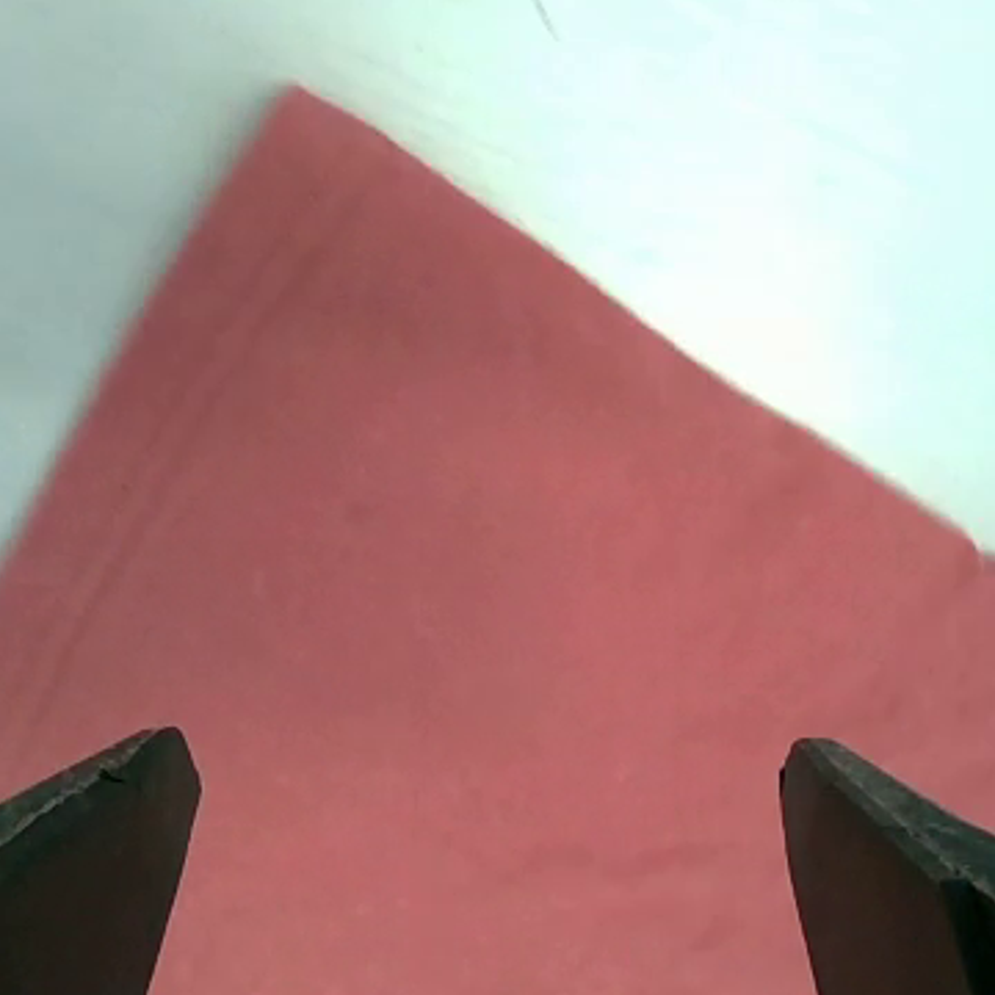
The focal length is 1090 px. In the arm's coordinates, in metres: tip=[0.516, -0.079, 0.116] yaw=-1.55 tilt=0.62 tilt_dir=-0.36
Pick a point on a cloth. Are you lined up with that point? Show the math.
Cloth: at (490, 601)
Going straight down, the gripper lands at: (390, 584)
Offset right in the image ≈ 0.022 m
Offset up in the image ≈ -0.005 m
Image right, in the arm's axes = (cos(yaw), sin(yaw)) = (cos(-1.55), sin(-1.55)) = (0.021, -1.000)
Image up, in the arm's axes = (-sin(yaw), cos(yaw)) = (1.000, 0.021)
Move = offset right × image right + offset up × image up = 0.022 × (0.021, -1.000) + (-0.005) × (1.000, 0.021) = (-0.005, -0.022) m
Target = tip + move = (0.516, -0.079) + (-0.005, -0.022) = (0.511, -0.101) m
Distance to move = √((-0.005)² + (-0.022)²) = 0.023 m
Lined up (within 0.02 m)? 0.023 ≥ 0.02, so no
